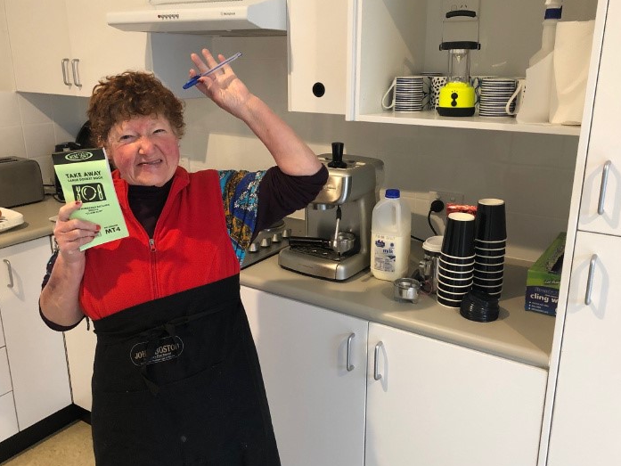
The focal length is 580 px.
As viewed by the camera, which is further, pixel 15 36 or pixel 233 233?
pixel 15 36

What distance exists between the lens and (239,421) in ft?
4.53

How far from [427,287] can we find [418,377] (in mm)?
276

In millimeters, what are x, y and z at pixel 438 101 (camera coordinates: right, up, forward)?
(362, 372, 1628)

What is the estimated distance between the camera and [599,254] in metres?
1.22

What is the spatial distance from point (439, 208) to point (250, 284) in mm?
705

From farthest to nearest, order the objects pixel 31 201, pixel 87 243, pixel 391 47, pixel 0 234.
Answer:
pixel 31 201 → pixel 0 234 → pixel 391 47 → pixel 87 243

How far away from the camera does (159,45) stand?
2130mm

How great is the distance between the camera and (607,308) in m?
1.24

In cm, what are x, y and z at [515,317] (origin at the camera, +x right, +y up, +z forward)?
(55, -23, 154)

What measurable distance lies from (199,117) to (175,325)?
1450 millimetres

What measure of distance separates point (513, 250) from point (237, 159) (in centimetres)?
120

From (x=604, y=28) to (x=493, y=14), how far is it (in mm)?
714

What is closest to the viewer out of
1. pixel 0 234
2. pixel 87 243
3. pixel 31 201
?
pixel 87 243

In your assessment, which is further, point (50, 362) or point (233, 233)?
point (50, 362)

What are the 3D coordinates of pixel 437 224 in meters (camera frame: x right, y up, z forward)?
(0.45, 0.03, 2.03)

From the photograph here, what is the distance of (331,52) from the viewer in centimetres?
172

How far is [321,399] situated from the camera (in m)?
1.75

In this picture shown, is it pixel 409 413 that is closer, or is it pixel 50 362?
pixel 409 413

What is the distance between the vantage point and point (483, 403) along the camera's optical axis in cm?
147

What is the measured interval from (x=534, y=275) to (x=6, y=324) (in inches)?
74.4

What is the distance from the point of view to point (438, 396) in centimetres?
153

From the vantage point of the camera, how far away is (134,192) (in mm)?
1305
